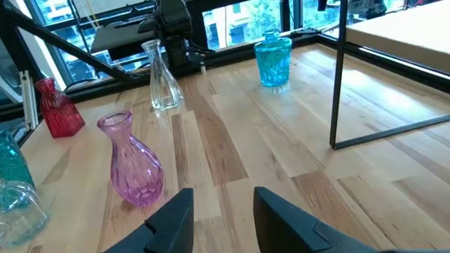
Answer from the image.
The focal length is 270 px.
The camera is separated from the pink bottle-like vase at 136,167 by 305 millimetres.
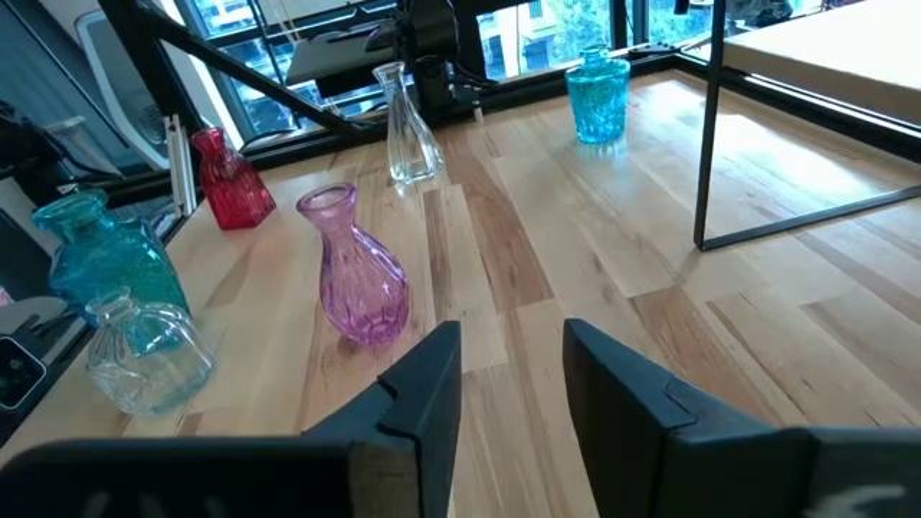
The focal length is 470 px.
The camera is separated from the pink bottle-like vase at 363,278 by 304 millimetres.
